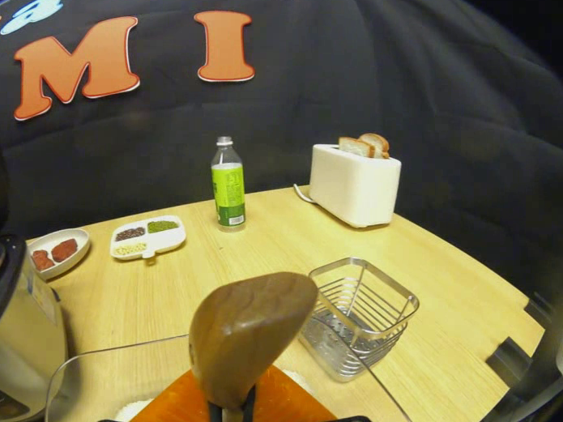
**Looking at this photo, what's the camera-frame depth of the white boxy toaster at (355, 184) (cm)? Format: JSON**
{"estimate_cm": 47.4}

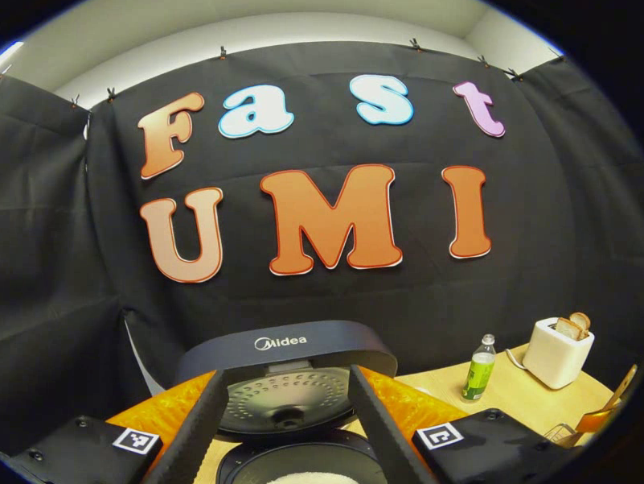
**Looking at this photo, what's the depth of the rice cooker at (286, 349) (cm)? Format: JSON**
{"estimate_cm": 16.0}

